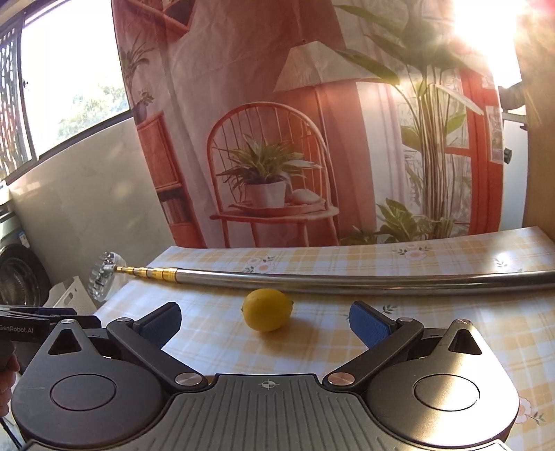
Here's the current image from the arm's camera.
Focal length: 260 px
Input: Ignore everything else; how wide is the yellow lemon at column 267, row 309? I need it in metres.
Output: 0.060 metres or so.
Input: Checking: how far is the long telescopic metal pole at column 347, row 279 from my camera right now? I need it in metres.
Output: Roughly 0.334 metres.
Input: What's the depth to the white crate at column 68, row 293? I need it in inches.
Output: It's roughly 37.2 inches from the lens.
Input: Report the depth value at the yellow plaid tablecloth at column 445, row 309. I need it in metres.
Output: Maybe 0.260 metres.
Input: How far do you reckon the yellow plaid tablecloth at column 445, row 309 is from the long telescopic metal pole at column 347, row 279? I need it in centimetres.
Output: About 14.1 centimetres.
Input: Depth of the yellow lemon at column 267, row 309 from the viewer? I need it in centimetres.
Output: It's roughly 29.9 centimetres from the lens.
